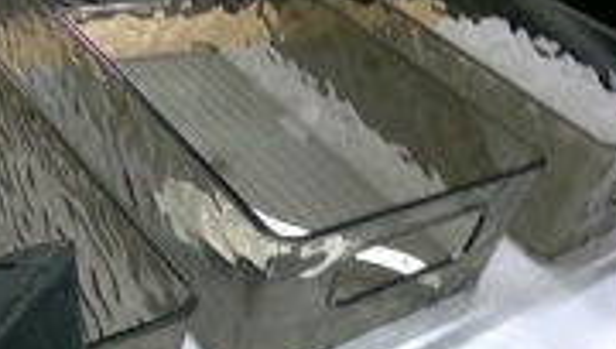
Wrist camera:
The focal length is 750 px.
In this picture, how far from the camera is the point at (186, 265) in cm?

Around 28.5 centimetres.

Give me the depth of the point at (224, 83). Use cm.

Around 47.3 centimetres.

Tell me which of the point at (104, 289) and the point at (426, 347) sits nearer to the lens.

The point at (104, 289).

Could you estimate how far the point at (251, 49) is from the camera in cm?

Around 48.3 centimetres.

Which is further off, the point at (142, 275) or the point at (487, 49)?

The point at (487, 49).

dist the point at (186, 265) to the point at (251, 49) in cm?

Around 22.8 centimetres.

